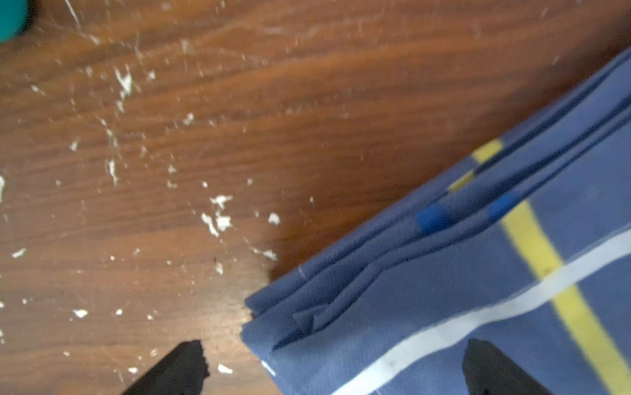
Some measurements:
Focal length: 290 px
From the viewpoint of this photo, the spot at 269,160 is 12 centimetres away.
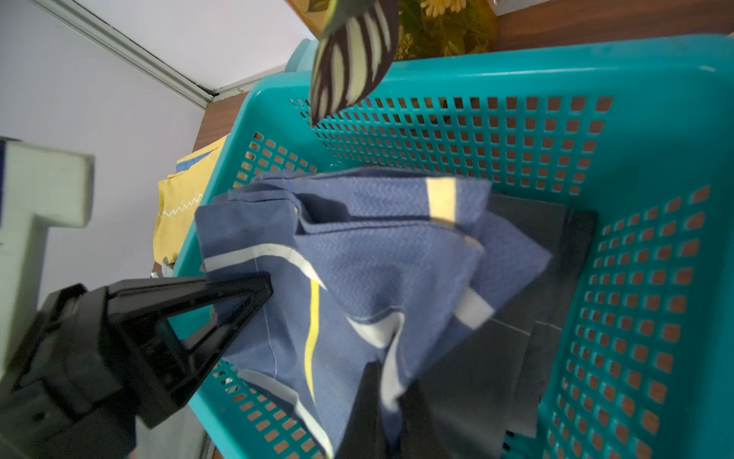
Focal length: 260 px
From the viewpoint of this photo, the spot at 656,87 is 11 centimetres away.
